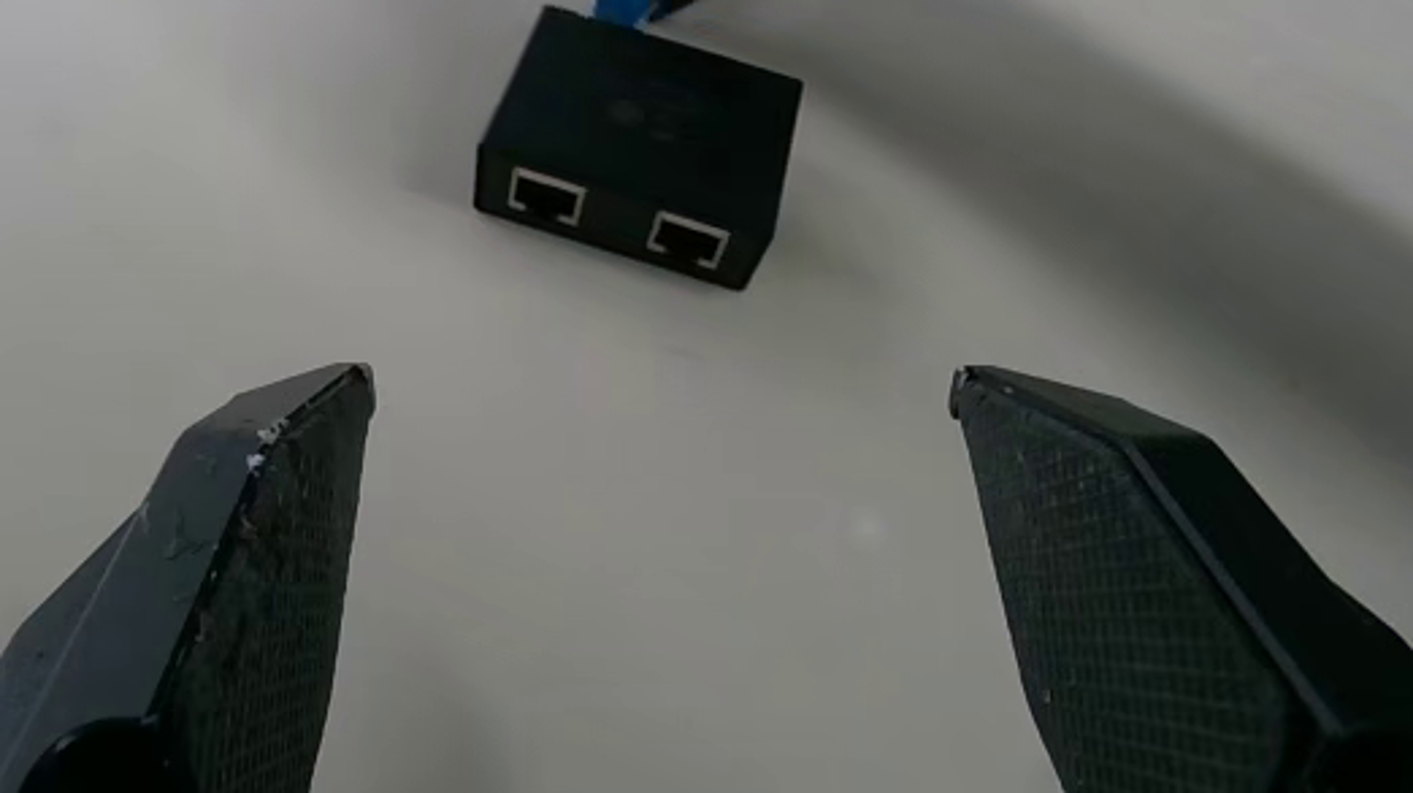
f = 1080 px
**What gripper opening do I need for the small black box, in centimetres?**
Looks like 5.4 cm.

